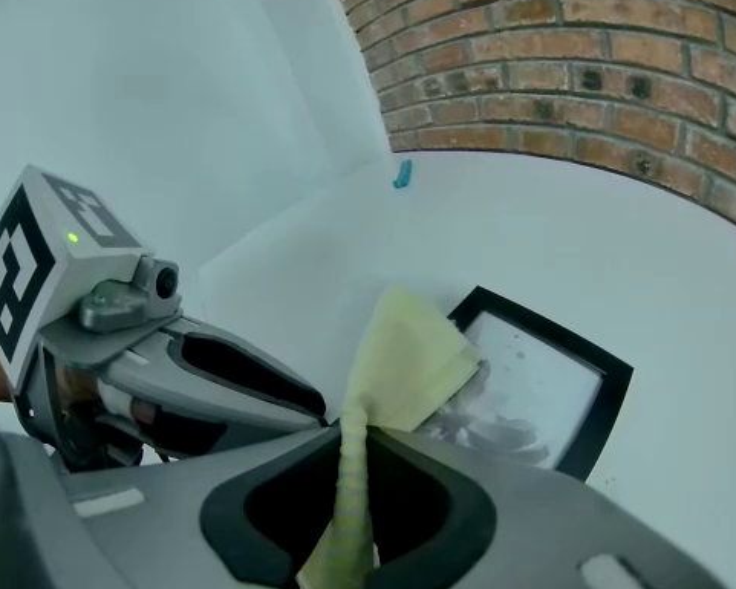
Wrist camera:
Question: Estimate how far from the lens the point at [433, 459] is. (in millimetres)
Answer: I'd estimate 66 mm.

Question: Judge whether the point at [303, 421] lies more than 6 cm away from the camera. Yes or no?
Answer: yes

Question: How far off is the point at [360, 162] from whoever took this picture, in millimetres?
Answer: It's 602 mm away.

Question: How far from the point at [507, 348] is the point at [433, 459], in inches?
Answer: ~3.4 in

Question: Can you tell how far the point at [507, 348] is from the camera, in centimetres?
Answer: I'd say 12.3 cm.

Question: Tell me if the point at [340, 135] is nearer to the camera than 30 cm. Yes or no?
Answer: no

